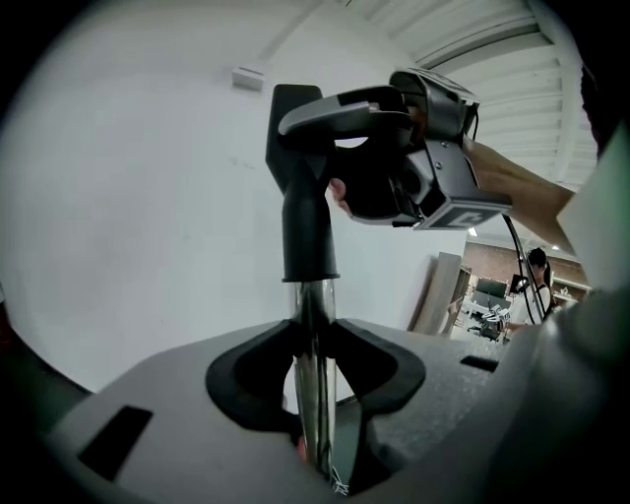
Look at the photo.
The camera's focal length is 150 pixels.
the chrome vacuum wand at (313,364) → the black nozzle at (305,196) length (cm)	13.0
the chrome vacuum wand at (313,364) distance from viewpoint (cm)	9.8
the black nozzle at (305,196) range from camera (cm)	10.8
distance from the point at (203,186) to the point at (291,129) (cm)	29.0
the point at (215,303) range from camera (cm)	31.6
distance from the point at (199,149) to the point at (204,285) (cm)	31.8
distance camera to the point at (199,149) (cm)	24.5
